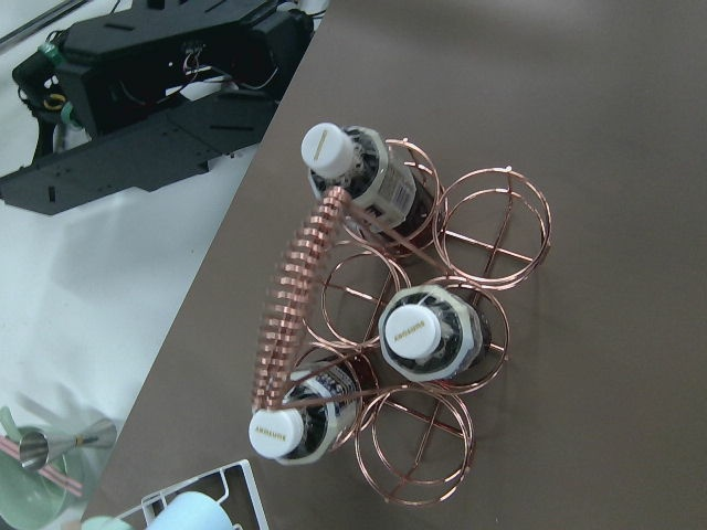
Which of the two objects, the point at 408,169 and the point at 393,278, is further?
the point at 393,278

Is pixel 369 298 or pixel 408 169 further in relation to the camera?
pixel 369 298

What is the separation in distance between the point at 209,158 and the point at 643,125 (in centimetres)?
51.5

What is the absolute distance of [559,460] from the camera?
1.508 ft

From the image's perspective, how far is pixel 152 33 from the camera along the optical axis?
0.56 meters

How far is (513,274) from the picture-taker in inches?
19.24

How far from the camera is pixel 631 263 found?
1.518 feet

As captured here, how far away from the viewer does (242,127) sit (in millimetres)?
637

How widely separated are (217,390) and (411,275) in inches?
9.79

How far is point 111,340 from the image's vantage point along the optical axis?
72.7cm

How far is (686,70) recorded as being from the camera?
47.0 cm

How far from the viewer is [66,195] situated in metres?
0.72

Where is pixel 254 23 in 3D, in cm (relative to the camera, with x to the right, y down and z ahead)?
(-10.9, -26.9, 56.5)

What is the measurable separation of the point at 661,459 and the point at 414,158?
0.35 metres

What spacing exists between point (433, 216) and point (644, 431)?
0.26 meters

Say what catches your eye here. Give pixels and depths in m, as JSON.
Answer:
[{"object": "basket", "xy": [491, 253], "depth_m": 0.497}, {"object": "tea", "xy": [425, 332], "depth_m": 0.302}, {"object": "coiled handle", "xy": [296, 303], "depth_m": 0.338}]

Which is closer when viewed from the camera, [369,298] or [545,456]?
[545,456]

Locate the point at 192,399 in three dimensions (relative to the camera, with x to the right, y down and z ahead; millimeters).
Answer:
(-180, 146, 572)
